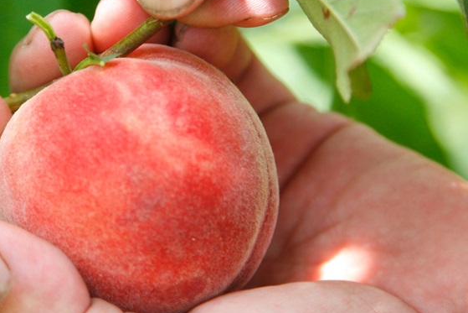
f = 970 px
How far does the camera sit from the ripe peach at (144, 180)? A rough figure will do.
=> 23 cm
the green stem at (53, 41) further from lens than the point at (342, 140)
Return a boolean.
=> false
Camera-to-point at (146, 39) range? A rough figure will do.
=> 26 cm
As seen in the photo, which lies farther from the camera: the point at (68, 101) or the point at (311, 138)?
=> the point at (311, 138)
